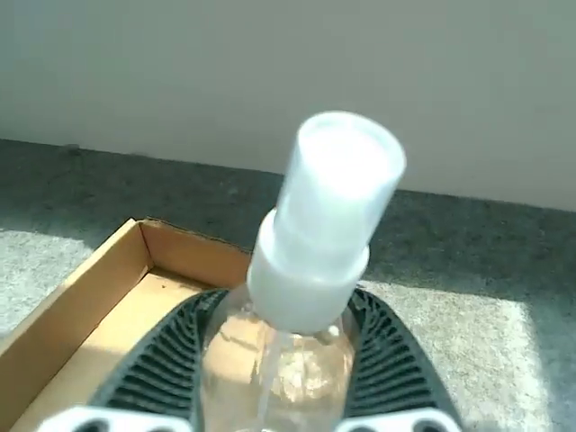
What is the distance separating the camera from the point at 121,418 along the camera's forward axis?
70mm

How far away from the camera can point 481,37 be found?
260mm

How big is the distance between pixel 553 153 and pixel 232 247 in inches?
9.86

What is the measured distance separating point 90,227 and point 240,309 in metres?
0.238

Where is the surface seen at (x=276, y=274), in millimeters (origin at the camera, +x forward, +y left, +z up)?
(89, 5, -13)

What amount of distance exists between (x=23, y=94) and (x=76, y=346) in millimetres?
240

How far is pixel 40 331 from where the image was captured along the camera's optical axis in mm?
196

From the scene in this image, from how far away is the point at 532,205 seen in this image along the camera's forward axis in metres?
0.341

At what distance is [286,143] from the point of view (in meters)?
0.336

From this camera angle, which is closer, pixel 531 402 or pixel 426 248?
pixel 531 402

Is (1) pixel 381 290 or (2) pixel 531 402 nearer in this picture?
(2) pixel 531 402

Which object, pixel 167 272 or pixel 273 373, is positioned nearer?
pixel 273 373

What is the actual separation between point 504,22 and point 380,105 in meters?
0.092

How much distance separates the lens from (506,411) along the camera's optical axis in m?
0.213

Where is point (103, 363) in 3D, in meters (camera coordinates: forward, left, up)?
(0.220, 0.105, -0.079)

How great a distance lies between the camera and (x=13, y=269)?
0.877 feet

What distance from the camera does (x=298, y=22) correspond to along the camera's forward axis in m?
0.272
